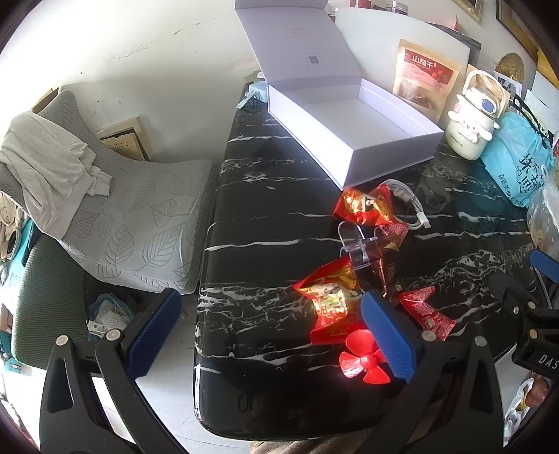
does the spot at pixel column 251, row 300 sit further than 0.089 m away from the lens
Write 1 for yes and 0 for no.
=> 1
Which is closer to where the photo was taken from, the spot at pixel column 373, row 299 or the spot at pixel column 275, row 42?
=> The spot at pixel column 373, row 299 is closer to the camera.
Which of the spot at pixel column 255, row 241 or the spot at pixel column 407, row 353 is the shorter distance from the camera?
=> The spot at pixel column 407, row 353 is closer to the camera.
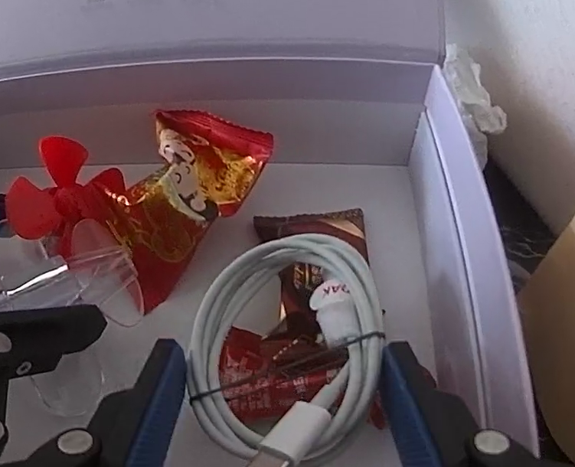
does the spot at pixel column 533, row 16 sit further than 0.067 m away from the lens
Write 1 for yes and 0 for no.
=> 1
Which is closer to where the photo was taken from, the spot at pixel column 70, row 425 or the spot at pixel column 399, row 269?
=> The spot at pixel column 70, row 425 is closer to the camera.
Which of the spot at pixel column 33, row 131 or the spot at pixel column 4, row 230 is the shorter distance from the camera?
=> The spot at pixel column 4, row 230 is closer to the camera.
